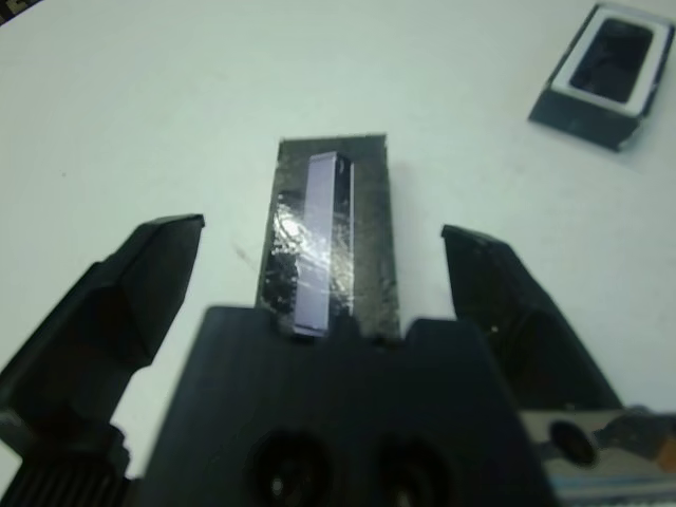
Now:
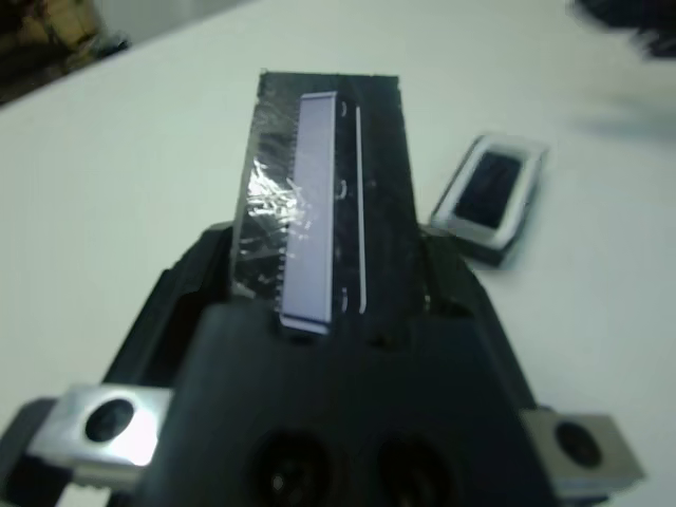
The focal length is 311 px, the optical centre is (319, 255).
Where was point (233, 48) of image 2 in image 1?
out of view
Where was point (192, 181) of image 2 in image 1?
[256, 58]
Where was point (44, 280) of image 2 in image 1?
[119, 157]
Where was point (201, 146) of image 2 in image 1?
[261, 21]
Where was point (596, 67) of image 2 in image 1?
out of view
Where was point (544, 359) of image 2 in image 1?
[663, 247]
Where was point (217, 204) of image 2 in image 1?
[285, 82]
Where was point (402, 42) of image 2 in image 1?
out of view
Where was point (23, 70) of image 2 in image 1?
out of view
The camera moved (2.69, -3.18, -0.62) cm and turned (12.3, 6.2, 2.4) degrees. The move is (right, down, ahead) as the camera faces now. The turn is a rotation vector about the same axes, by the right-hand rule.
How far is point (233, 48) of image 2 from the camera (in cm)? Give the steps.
In image 1: out of view, so can't triangulate
Depth: about 46.5 cm
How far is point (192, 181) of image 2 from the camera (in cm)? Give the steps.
In image 1: (256, 58)
Lens distortion: small
With the camera's turn undone = (256, 58) rotated by (-12.3, -6.2, -2.4) degrees = (222, 141)
Parallax in y = 141 - 181 = -40 px
Pixels from centre = 141 - 255 = -114 px
Depth = (focal length * move down - pixels from centre * move ahead) / parallax = (311 * (-3.18) - (-114) * (-0.62)) / (-40) = (-988.98 - 70.68) / (-40) = -1059.66 / (-40) = 26.5 cm
